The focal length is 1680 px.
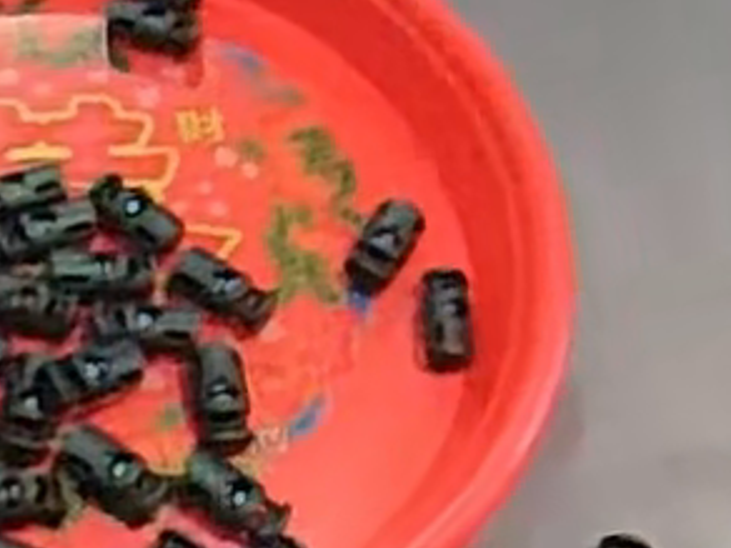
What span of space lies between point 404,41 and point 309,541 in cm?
15.0

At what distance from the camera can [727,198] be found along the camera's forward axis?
50.4 cm

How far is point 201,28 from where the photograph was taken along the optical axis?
49.2cm

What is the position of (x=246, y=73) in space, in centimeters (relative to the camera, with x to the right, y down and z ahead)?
(-3.5, -5.8, 48.7)

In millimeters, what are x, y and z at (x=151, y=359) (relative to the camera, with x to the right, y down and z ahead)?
(-55, 22, 425)

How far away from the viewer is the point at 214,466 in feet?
1.328

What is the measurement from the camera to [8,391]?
1.336 ft

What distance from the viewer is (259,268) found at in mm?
454

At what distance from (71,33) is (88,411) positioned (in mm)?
132

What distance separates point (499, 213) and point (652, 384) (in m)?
0.060

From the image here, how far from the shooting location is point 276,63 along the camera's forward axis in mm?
492

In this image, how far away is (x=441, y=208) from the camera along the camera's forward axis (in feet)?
1.517

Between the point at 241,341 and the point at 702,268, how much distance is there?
0.452ft

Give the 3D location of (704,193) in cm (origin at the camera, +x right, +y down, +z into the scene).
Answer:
(9.9, -2.4, 50.5)

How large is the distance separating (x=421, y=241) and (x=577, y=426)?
65 millimetres

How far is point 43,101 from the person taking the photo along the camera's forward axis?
1.535 feet

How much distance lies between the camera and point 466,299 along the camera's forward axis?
450mm
